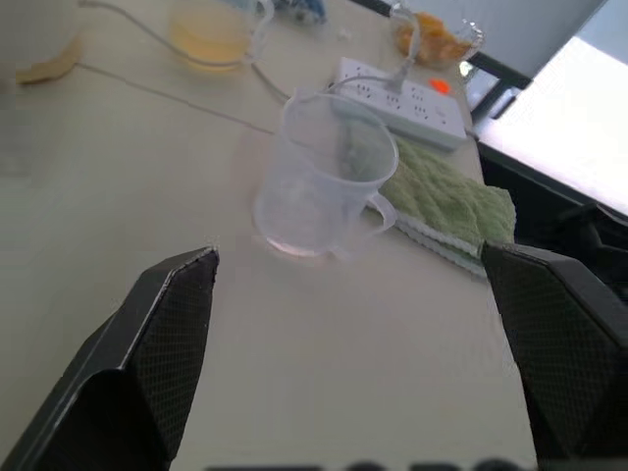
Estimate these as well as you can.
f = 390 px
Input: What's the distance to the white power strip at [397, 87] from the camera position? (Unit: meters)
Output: approx. 0.520 m
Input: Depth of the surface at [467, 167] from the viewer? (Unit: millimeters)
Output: approx. 528 mm
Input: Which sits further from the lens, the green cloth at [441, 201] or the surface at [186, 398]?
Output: the green cloth at [441, 201]
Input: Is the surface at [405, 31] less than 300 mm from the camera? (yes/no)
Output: no
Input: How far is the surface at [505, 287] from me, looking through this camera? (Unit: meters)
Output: approx. 0.089 m
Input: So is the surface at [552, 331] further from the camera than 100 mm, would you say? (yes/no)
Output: no
